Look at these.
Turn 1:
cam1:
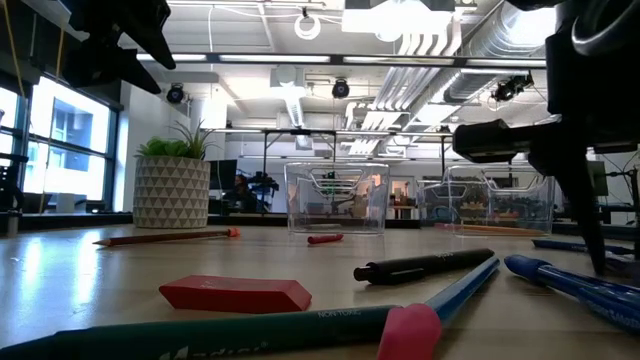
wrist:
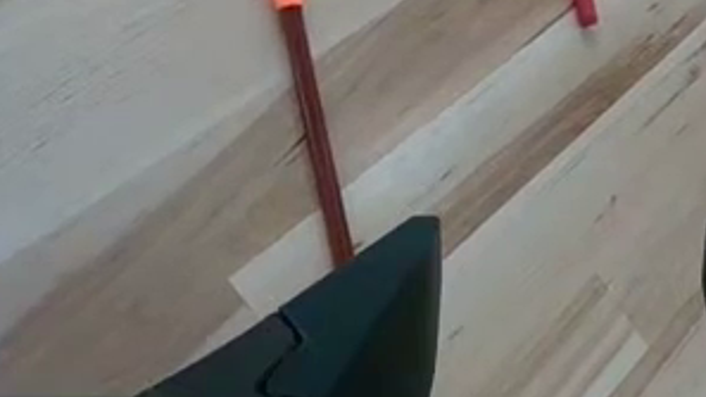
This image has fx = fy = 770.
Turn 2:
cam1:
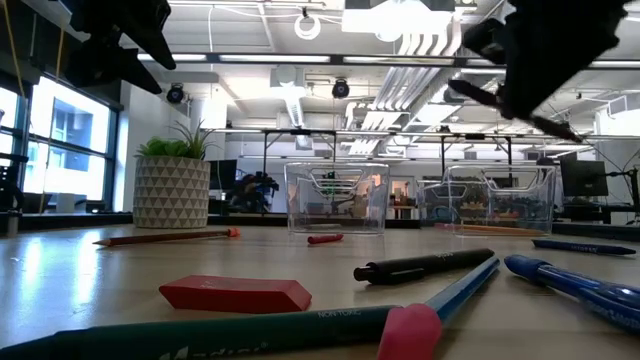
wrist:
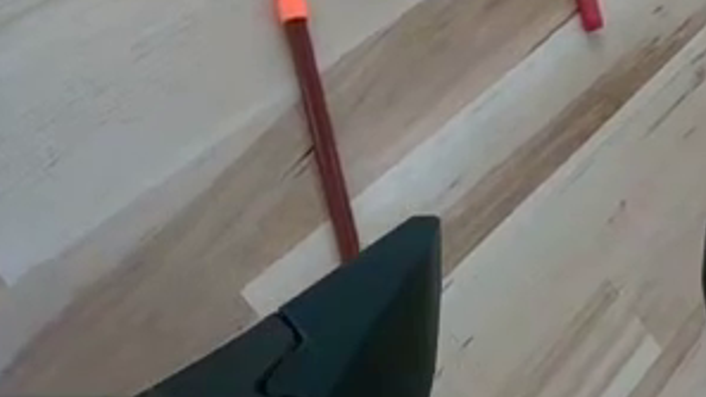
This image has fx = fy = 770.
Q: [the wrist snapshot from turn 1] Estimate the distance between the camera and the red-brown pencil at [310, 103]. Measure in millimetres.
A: About 282 mm.
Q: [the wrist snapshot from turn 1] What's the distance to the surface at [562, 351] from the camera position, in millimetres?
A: About 302 mm.
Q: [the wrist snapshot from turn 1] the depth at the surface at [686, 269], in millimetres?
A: About 325 mm.
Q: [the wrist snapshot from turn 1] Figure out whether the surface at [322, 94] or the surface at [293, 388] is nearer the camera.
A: The surface at [293, 388].
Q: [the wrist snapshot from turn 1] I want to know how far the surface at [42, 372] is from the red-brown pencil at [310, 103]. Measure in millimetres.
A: About 115 mm.
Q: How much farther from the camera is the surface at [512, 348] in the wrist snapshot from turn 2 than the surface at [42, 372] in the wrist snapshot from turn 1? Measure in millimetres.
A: 42 mm.
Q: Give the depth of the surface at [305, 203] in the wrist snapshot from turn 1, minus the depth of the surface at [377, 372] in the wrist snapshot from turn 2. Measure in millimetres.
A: 207 mm.
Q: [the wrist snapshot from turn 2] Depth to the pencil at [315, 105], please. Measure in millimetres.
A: About 283 mm.
